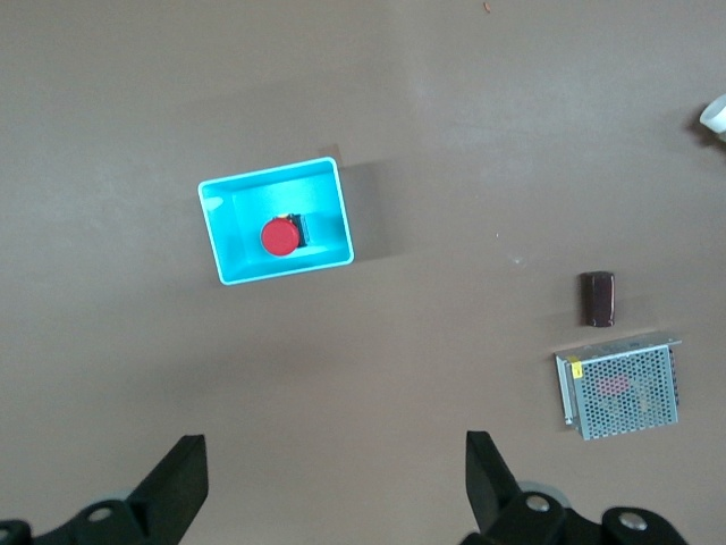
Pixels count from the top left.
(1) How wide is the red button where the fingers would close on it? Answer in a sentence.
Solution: The width across the red button works out to 3.8 centimeters.
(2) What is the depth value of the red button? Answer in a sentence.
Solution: In this image, the depth of the red button is roughly 44.3 centimeters.
